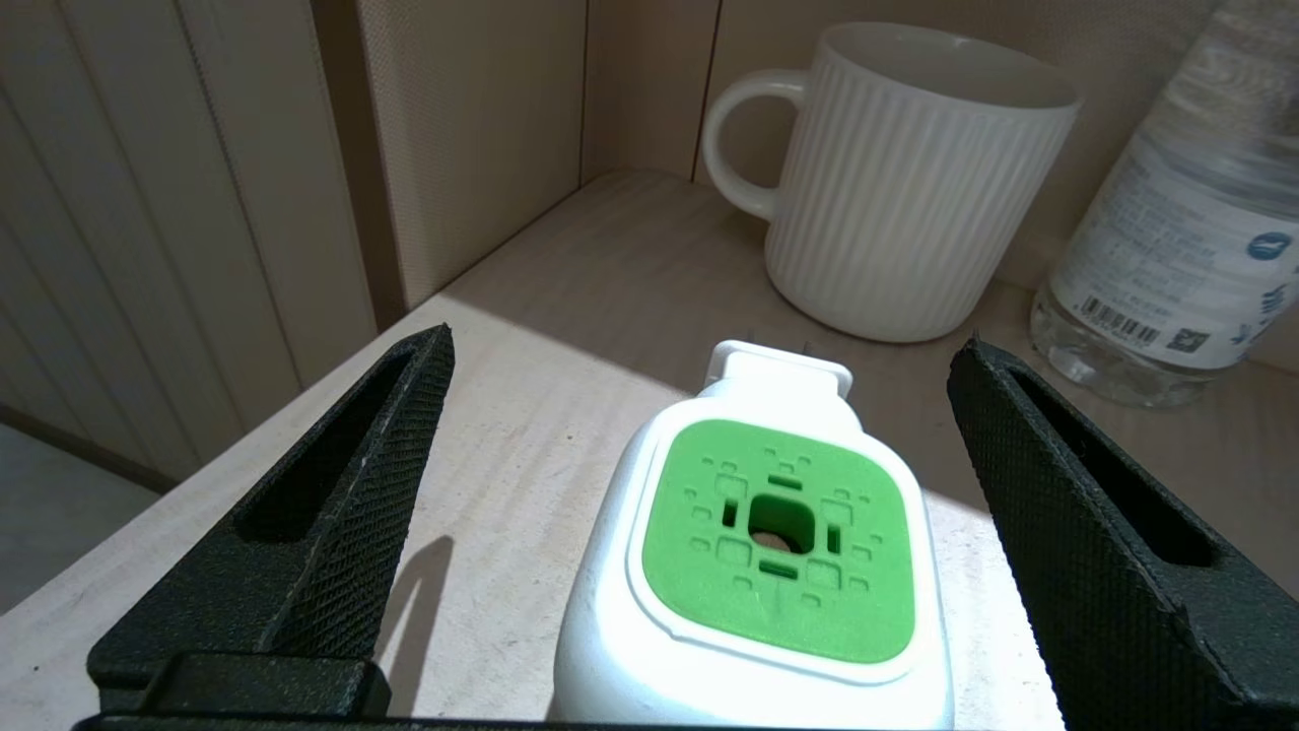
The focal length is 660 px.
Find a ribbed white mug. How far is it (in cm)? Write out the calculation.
Location: (892, 194)
Endpoints: (733, 83), (1012, 236)
Size in the image = √((1012 − 733)² + (236 − 83)²) = 318 px
Actual size ≈ 11.4 cm
Depth = focal length × actual size ÷ size in the image = 660 × 11.4 ÷ 318 = 23.7 cm
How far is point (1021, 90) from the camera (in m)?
0.238
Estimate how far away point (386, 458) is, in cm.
9.5
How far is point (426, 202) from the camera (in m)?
0.224
